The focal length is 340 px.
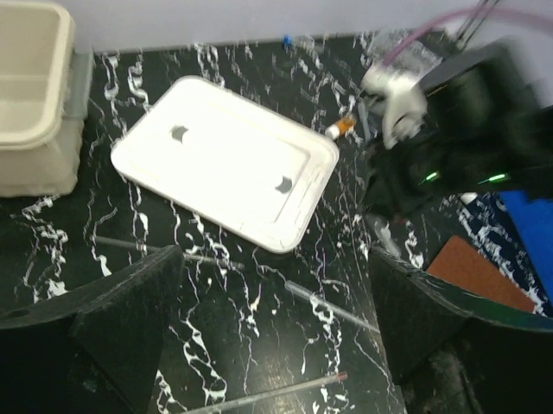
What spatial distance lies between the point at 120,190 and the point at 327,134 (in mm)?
334

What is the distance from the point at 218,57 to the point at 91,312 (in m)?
0.631

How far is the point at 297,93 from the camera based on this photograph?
615 millimetres

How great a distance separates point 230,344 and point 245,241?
0.438 feet

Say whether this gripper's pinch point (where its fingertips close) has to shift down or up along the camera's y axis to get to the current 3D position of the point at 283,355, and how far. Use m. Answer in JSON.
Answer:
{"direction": "down", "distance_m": 0.156}

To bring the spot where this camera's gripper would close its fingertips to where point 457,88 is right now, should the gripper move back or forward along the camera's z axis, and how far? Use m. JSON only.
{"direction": "forward", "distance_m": 0.099}

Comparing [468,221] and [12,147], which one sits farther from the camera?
[468,221]

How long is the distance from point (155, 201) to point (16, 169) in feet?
0.517

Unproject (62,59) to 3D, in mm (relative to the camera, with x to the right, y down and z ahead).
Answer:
(-239, -167, 370)

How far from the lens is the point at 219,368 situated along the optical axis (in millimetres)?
385

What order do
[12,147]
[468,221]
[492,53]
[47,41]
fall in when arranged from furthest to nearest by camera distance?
[468,221], [47,41], [12,147], [492,53]

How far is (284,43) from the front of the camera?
675 millimetres

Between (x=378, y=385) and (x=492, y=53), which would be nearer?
(x=492, y=53)

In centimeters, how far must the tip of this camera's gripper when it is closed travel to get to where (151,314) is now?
5.6

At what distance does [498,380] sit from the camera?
0.204 ft

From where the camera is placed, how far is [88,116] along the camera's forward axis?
51.4 cm

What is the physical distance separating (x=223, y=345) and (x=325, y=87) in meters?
0.485

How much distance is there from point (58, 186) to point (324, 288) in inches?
14.54

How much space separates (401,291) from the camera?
11.0 centimetres

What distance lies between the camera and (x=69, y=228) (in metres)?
0.429

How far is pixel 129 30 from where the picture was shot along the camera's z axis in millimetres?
564

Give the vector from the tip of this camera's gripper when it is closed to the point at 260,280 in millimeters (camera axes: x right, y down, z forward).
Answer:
(-21, 73, 292)

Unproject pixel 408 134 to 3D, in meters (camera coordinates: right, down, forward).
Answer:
(0.136, -0.080, 0.350)

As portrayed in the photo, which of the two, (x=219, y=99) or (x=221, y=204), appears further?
(x=219, y=99)

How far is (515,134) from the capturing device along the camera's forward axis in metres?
0.249

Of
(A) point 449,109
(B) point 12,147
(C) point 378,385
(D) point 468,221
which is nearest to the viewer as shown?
(A) point 449,109

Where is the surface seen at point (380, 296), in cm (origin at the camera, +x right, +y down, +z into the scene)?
(4.0, 3.4, 13.2)
